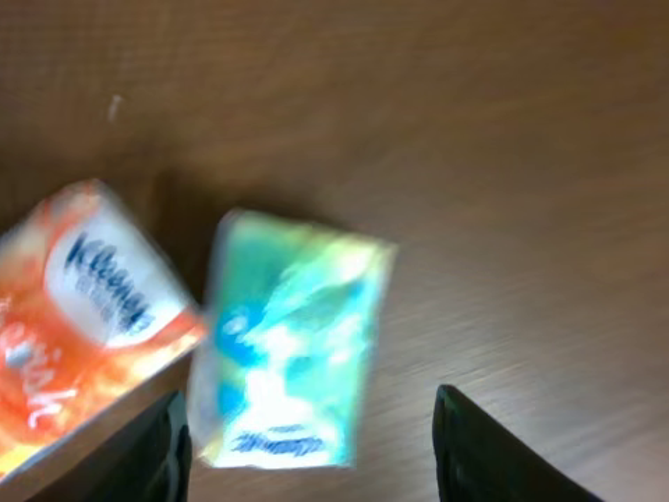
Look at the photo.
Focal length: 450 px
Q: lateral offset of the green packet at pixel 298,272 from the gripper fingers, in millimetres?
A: Taken left-right from the claw, the green packet at pixel 298,272 is located 4 mm left.
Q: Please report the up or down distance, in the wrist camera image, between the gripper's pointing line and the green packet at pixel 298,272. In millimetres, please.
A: Aligning the fingers with the green packet at pixel 298,272, as seen in the wrist camera, takes a vertical move of 6 mm up.
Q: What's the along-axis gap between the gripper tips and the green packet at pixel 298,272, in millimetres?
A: The approach depth from the fingertips to the green packet at pixel 298,272 is about 49 mm.
